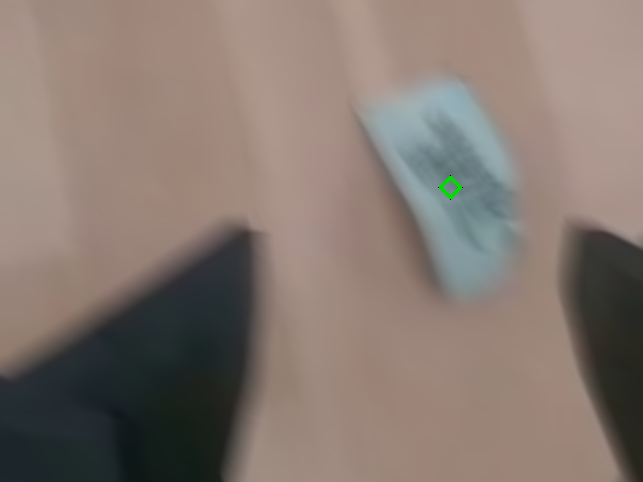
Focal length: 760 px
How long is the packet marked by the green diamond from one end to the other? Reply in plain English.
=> Roughly 58 millimeters.
